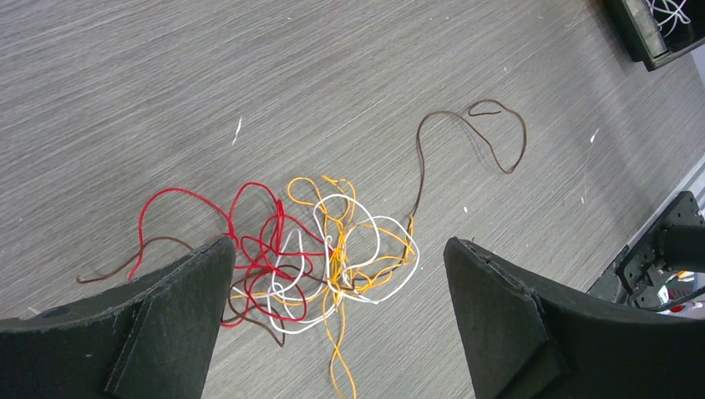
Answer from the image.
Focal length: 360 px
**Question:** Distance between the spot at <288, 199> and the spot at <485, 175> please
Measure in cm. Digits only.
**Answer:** 22.1

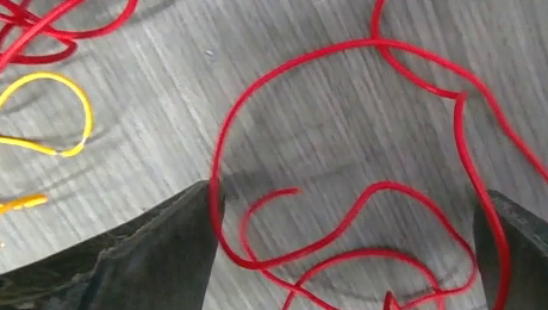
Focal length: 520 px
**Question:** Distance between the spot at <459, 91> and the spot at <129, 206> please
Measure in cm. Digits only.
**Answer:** 10.5

